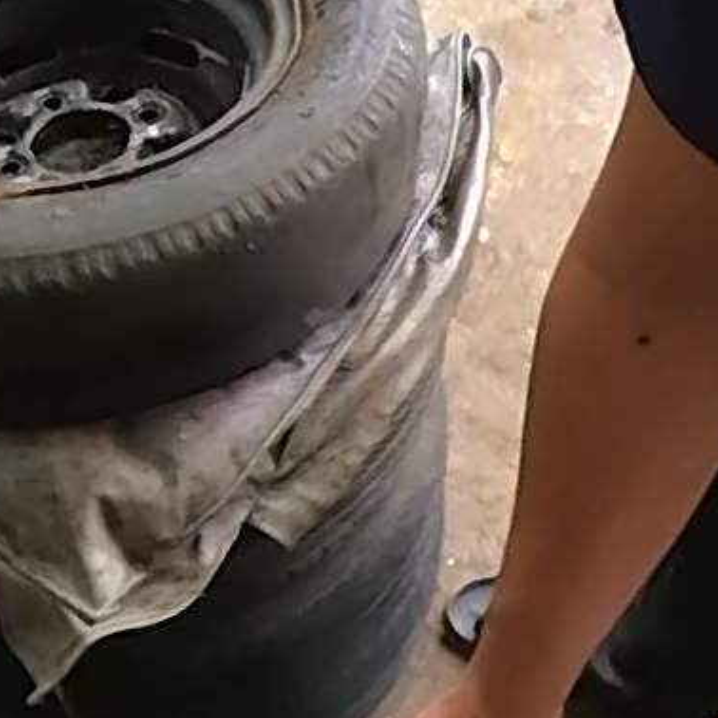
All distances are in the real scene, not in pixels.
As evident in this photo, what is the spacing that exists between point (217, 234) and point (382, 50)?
0.181 meters

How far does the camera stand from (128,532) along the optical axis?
0.590 meters

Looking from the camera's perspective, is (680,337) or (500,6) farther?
(500,6)

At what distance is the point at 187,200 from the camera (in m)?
0.580

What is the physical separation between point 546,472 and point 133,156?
1.472ft

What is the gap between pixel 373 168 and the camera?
64.2cm

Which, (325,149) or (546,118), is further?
(546,118)

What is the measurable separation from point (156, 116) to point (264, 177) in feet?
0.783

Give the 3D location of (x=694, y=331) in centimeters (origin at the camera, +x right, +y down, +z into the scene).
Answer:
(12.0, -1.0, 39.5)

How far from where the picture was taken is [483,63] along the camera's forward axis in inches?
35.38

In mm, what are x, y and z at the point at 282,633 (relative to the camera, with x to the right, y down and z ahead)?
(-59, 207, 811)

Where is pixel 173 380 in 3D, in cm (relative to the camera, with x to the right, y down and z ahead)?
(-11.0, 1.3, 62.6)

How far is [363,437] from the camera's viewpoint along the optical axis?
0.706 meters

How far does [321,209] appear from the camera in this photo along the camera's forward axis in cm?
61.8

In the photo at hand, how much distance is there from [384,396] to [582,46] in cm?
124.0

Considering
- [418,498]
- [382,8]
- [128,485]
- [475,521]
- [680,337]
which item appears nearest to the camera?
[680,337]

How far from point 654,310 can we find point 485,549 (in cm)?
85.2

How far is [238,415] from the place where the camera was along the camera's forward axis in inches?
24.87

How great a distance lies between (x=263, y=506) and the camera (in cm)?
66.8

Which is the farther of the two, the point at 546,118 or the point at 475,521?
the point at 546,118

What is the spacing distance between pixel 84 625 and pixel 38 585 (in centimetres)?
4.0

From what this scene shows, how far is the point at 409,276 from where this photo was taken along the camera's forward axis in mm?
756

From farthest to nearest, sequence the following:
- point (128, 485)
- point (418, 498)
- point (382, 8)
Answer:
point (418, 498)
point (382, 8)
point (128, 485)
